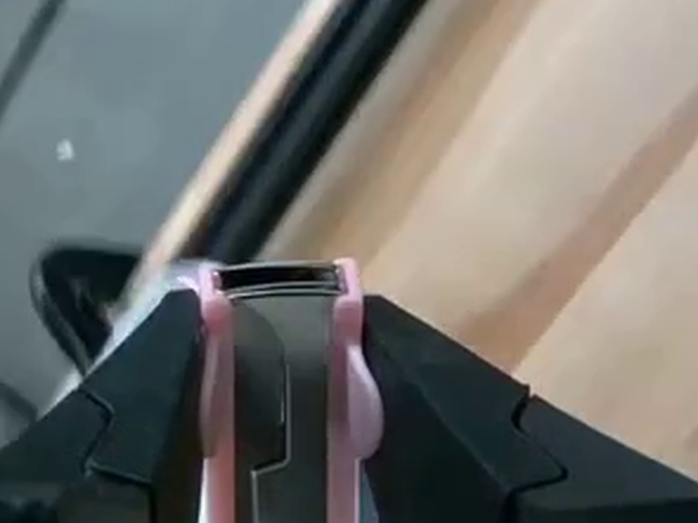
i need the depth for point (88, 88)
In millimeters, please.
The depth is 1561 millimeters.
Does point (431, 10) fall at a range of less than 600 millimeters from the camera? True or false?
true
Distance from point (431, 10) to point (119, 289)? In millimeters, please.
About 160 millimeters, straight-line.
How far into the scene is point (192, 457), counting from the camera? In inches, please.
Approximately 3.2 inches.
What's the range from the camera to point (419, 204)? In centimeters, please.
Roughly 26.1 centimeters from the viewpoint.
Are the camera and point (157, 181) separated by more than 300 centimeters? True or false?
false
